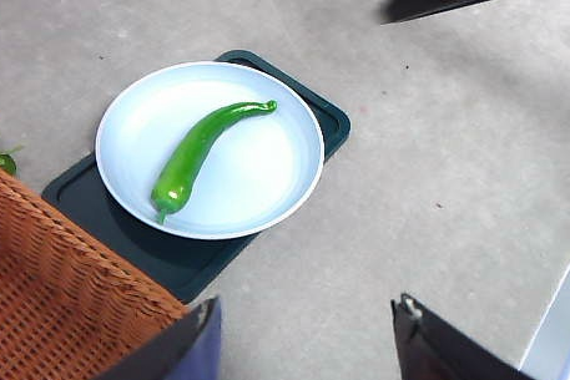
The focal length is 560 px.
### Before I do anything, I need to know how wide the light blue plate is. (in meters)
About 0.20 metres, judging by the image.

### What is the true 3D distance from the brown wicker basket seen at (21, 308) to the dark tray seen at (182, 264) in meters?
That's roughly 0.12 metres.

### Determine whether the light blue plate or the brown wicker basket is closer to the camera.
The brown wicker basket, I think.

